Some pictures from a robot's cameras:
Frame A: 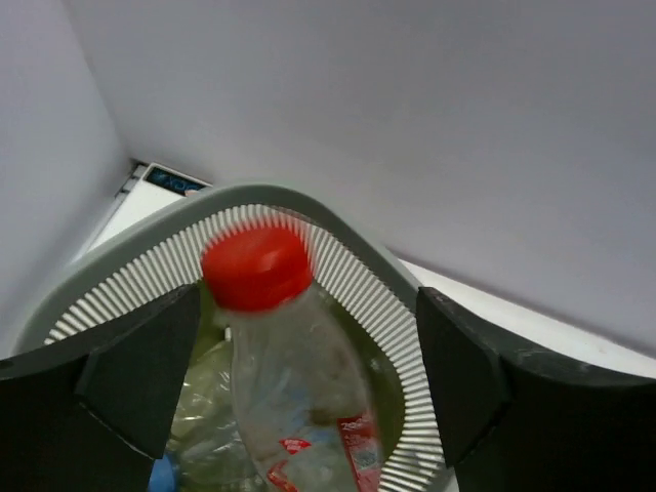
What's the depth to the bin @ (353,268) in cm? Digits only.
31.7
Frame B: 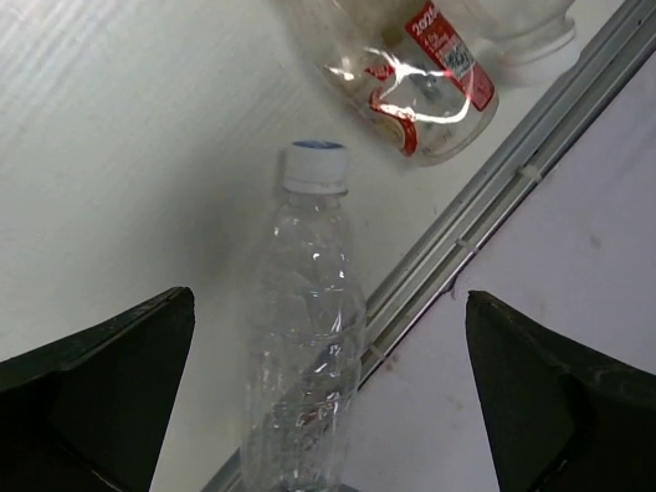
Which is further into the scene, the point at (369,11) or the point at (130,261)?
point at (130,261)
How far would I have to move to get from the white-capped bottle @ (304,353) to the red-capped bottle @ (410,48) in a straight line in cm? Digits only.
18.8
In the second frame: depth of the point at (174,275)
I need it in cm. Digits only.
26.7
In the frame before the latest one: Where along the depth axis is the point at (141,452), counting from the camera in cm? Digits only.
10.5
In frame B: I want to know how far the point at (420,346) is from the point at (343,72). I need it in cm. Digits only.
19.3
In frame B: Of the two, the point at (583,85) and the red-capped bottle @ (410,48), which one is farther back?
point at (583,85)
